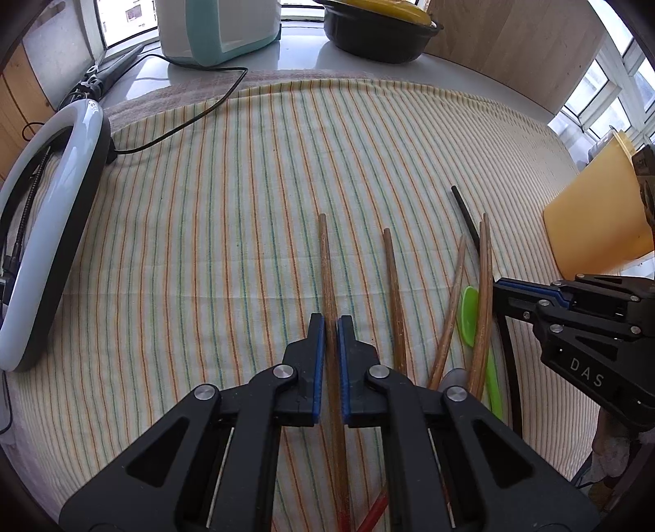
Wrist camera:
Query: So how far away from us is pixel (328,184) in this picture? Reply in plain English.
Result: Its depth is about 16.0cm.
Query: Pixel (270,144) is how far from pixel (283,277)? Reply in plain English.
Result: approx 9.9cm
Query: does the camera sit more than 8cm from pixel (283,277)
Result: Yes.
Query: Depth to pixel (222,198), please. Reply in plain English.
Result: Somewhere near 14.4cm.
Query: 10cm — is pixel (270,144) closer than that to the camera?
Result: No.
Query: What's the depth to pixel (353,364)? Reply in plain English.
Result: I'd estimate 8.4cm.
Query: Is pixel (267,125) further back in the scene than pixel (153,179)?
Result: Yes.
Query: From pixel (267,125), how far is pixel (153,179)? Reply in plain English.
Result: Looks like 9.5cm.
